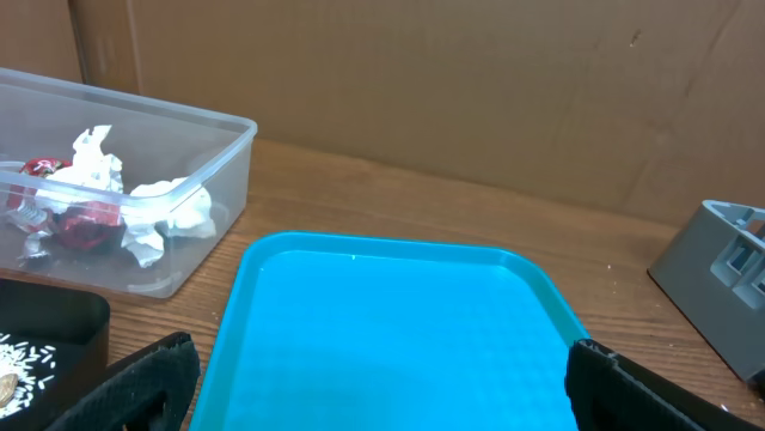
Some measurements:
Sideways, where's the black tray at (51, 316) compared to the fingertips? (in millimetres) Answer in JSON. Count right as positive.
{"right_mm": -214}

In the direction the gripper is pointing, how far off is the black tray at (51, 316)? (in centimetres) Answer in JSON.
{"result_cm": 12.3}

